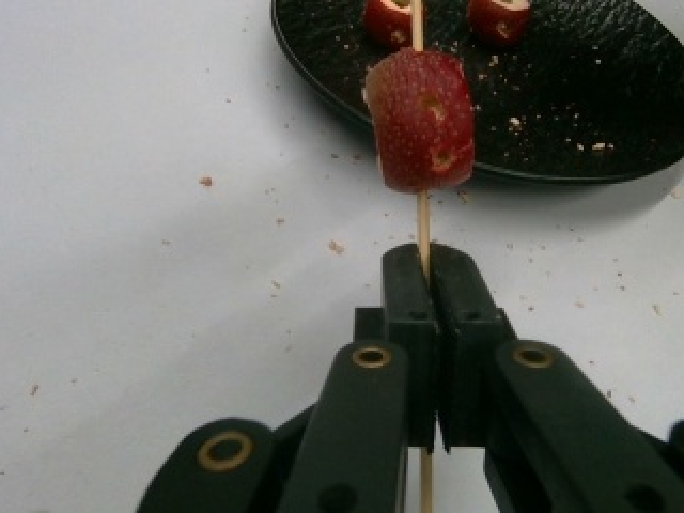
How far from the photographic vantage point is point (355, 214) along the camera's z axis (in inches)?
6.73

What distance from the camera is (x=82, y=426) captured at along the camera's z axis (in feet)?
0.40

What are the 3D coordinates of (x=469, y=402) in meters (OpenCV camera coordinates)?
(0.021, 0.024, 0.075)

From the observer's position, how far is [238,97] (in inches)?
8.02

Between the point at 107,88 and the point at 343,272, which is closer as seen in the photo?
the point at 343,272

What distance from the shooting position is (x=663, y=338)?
0.15 metres

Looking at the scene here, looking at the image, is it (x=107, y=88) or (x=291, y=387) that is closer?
(x=291, y=387)

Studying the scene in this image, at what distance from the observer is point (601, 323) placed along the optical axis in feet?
0.50

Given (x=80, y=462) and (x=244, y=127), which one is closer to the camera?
(x=80, y=462)

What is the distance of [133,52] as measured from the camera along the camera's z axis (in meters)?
0.21

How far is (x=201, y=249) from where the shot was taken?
0.16 metres

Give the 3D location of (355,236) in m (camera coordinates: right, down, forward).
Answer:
(0.005, -0.007, 0.165)

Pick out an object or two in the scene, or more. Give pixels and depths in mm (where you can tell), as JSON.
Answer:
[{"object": "white table", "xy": [114, 214], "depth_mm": 162}, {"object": "black plate", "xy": [605, 97], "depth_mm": 213}, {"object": "thin wooden skewer", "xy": [424, 229]}]

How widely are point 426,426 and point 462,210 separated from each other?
0.376 feet

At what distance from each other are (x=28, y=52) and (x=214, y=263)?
0.463 ft

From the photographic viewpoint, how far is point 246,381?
132mm

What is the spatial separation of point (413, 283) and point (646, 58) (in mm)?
227

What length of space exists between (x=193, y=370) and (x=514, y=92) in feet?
0.60
